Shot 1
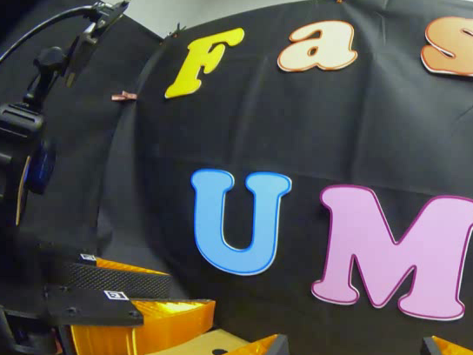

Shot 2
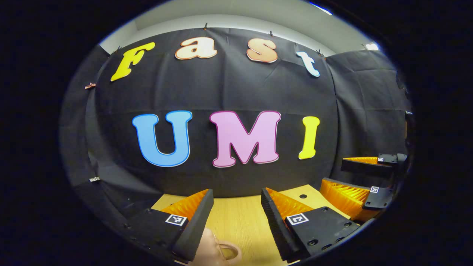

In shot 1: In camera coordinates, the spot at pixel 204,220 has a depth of 85 cm.
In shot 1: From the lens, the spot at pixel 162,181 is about 103 cm away.
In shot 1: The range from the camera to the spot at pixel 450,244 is 44 cm.
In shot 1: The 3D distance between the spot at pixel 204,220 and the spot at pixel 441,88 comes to 79 cm.
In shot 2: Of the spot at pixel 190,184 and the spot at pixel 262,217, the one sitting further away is the spot at pixel 190,184.
